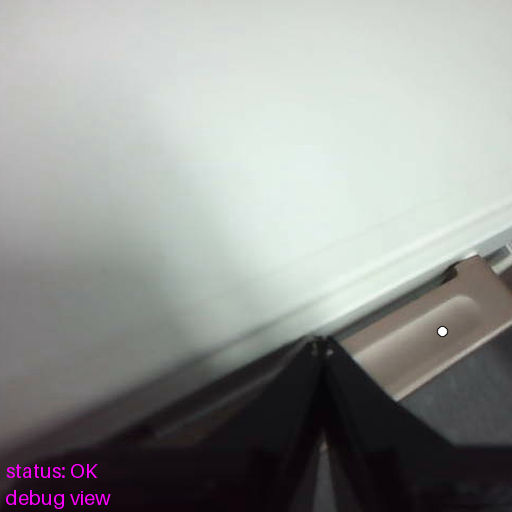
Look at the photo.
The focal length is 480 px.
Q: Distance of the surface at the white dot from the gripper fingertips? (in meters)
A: Close to 0.047 m.
